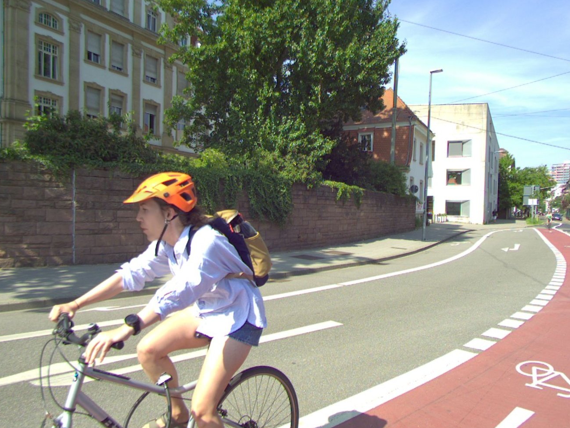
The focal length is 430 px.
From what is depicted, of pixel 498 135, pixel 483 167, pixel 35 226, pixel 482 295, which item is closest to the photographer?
pixel 482 295

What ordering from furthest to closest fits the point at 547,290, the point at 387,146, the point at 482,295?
the point at 387,146
the point at 547,290
the point at 482,295

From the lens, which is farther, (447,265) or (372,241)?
(372,241)

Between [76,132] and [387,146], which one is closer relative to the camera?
[76,132]

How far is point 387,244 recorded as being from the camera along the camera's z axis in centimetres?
1910

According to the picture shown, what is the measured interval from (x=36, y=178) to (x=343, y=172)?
1722 cm

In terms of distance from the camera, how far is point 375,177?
2637 centimetres

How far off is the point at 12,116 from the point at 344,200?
2223 cm

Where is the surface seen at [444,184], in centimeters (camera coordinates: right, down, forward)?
(1926, -338, 5301)

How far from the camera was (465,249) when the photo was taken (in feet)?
61.2

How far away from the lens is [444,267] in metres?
12.7

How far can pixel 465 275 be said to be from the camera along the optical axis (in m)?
11.0

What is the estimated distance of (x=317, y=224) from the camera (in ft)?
54.8

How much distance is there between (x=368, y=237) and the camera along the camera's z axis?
21650mm

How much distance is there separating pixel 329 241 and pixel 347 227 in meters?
1.75

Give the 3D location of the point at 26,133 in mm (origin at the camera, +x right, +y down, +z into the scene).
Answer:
(-6210, -1847, 10209)

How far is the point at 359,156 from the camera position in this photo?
25.1m

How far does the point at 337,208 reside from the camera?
708 inches

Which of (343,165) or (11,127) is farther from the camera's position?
(11,127)

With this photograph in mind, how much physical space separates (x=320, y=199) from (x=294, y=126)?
4308 mm

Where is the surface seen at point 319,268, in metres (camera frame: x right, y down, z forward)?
(0.94, 1.43, 11.87)

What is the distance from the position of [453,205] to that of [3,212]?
5746cm

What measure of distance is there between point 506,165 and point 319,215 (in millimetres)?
73401
